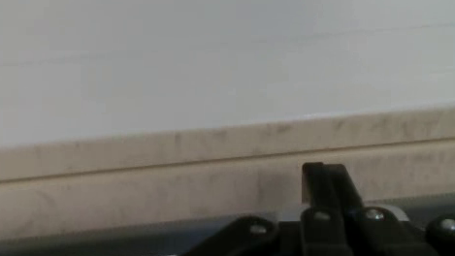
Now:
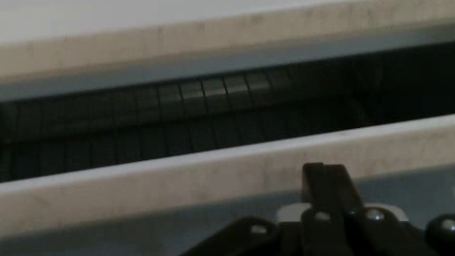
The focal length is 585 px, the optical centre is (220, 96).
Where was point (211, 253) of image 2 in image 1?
on the gripper
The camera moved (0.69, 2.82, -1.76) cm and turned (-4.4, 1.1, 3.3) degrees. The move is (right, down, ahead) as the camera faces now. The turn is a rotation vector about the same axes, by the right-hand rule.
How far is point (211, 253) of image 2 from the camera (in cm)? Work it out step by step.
Match in image 1: it moves with the camera, so can't triangulate
Depth by eye ≈ 12.2 cm
